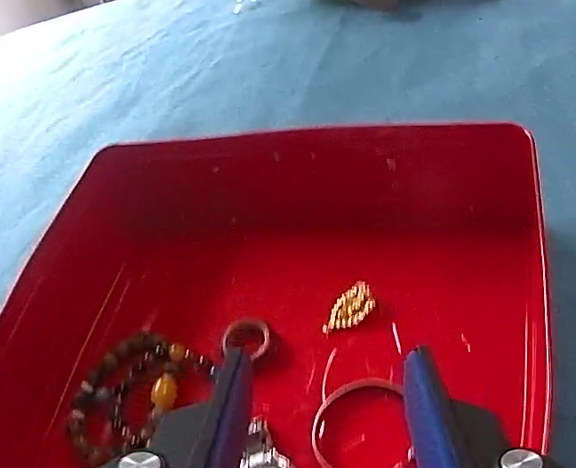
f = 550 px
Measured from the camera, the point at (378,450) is 22.4 cm away.
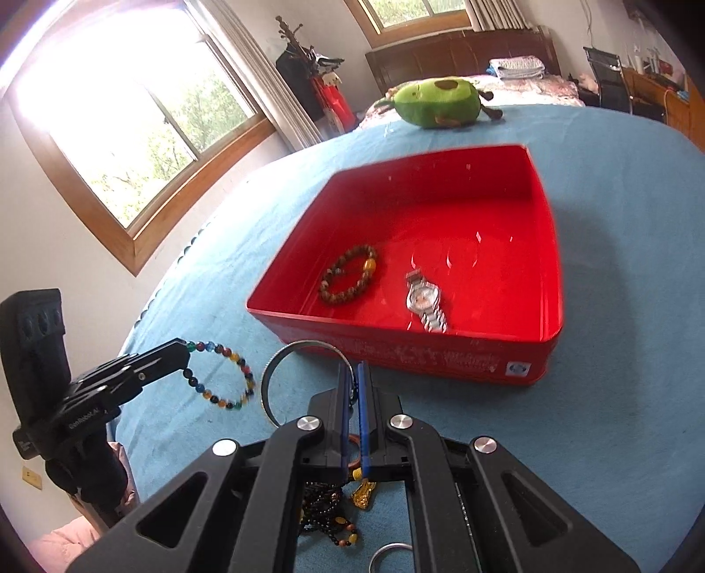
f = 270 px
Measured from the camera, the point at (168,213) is 121.4 cm away.
